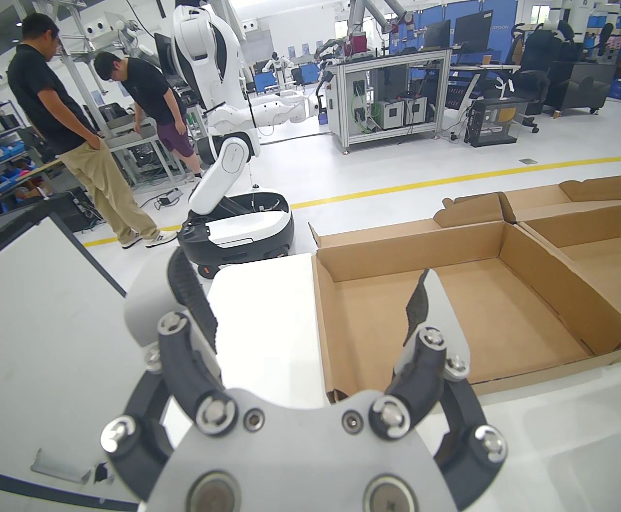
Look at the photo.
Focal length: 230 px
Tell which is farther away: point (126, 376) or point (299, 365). Point (126, 376) is further away.
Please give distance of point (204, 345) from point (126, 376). My estimate is 58.5 centimetres.
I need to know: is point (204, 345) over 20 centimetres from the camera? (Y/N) N.
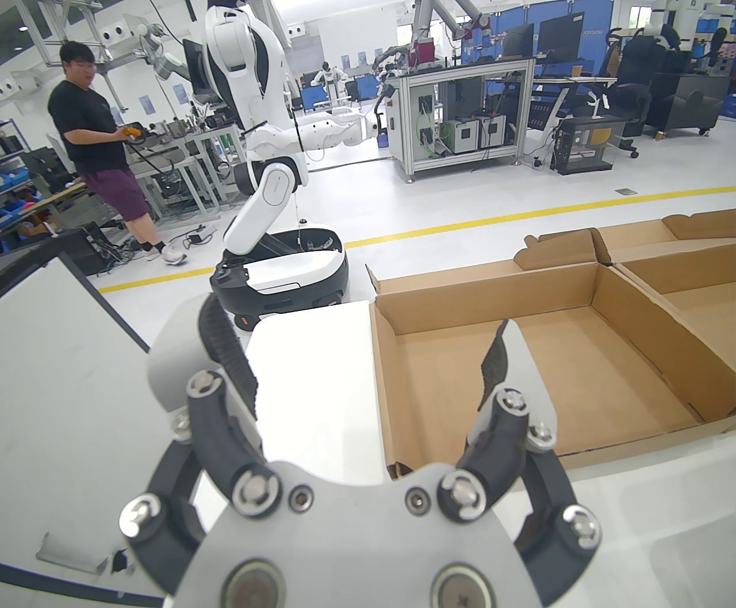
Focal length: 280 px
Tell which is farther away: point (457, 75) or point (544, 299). Point (457, 75) is further away.
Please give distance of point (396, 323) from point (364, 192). My estimate is 286.9 centimetres.
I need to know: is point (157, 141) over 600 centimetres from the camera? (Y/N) N.
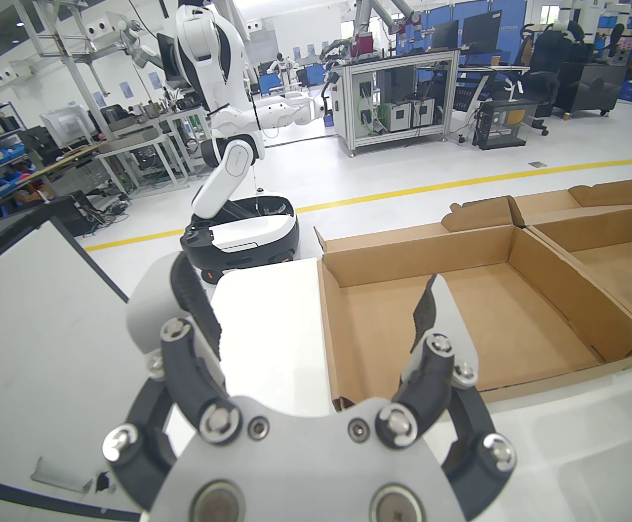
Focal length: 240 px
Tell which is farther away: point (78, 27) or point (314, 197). Point (78, 27) is further away.
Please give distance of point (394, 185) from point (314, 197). My estimate is 76.4 centimetres.
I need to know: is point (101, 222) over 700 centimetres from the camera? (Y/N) N.
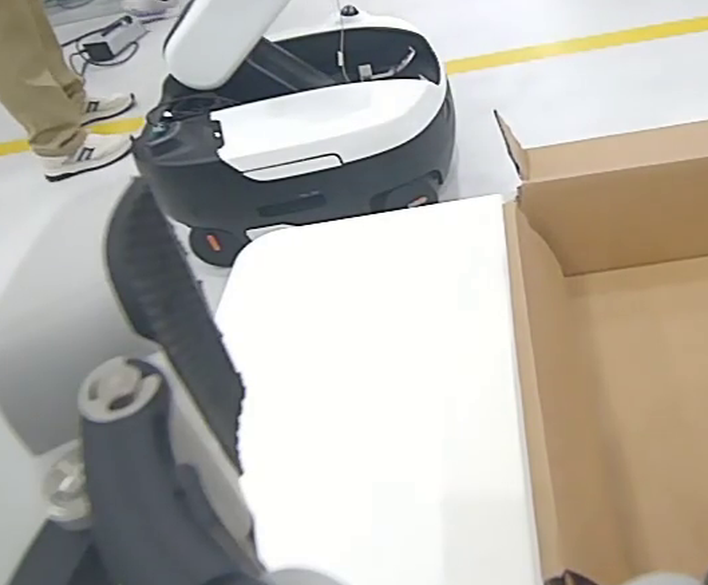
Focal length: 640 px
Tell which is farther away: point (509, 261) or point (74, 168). Point (74, 168) is further away.
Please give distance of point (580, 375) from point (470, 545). My estimate is 9.9 centimetres.
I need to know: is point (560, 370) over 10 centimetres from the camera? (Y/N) Y.
